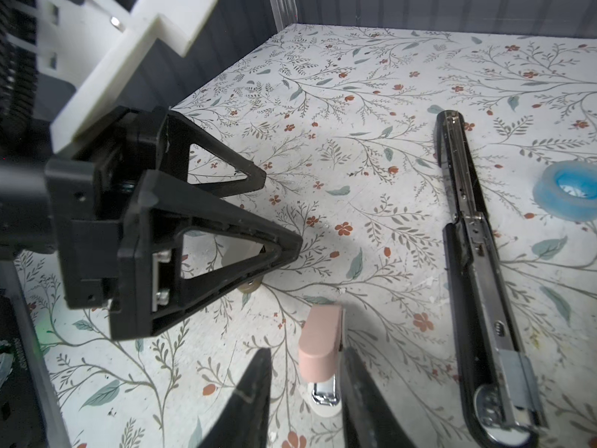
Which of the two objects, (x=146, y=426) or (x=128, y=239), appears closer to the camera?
(x=128, y=239)

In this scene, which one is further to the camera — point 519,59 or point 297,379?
point 519,59

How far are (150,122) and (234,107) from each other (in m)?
0.347

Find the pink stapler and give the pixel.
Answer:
(319, 337)

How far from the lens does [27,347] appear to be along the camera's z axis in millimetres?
269

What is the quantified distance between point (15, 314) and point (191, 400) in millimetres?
258

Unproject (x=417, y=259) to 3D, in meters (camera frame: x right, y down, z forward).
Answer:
(0.107, 0.029, 0.223)

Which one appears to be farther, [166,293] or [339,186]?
[339,186]

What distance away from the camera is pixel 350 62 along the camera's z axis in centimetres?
45.3

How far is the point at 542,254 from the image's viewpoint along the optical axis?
0.200 m

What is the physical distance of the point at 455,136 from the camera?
253 mm

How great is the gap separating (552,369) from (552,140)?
8.81 inches

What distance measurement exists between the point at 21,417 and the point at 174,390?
0.135 meters

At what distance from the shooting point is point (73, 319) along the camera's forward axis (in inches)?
10.86

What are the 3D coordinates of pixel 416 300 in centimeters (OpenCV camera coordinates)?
(9.7, 5.8, 20.4)

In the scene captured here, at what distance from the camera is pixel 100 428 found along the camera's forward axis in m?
0.209

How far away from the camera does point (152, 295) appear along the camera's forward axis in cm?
10.3

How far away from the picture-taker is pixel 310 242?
25.9 centimetres
